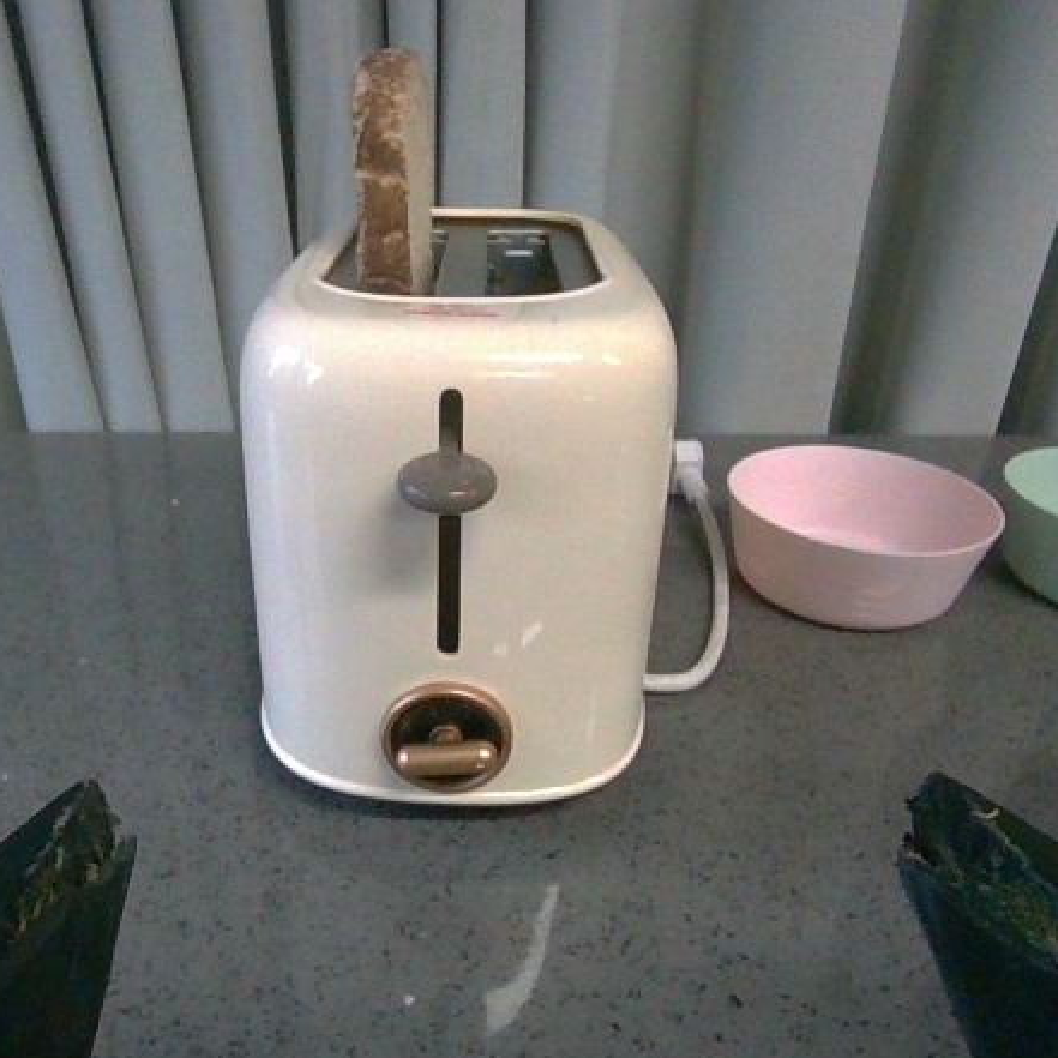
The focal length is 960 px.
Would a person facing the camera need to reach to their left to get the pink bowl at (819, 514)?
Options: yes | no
yes
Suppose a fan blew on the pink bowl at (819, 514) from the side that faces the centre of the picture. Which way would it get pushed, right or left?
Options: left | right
right
